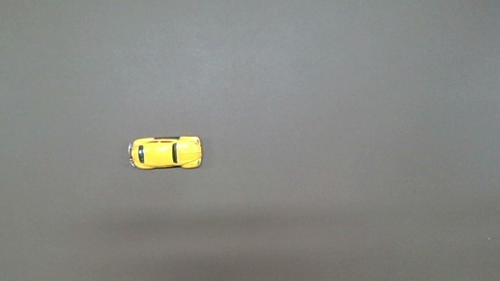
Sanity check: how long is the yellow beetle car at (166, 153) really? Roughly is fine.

~110 mm

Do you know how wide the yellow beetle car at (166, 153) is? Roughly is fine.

~44 mm

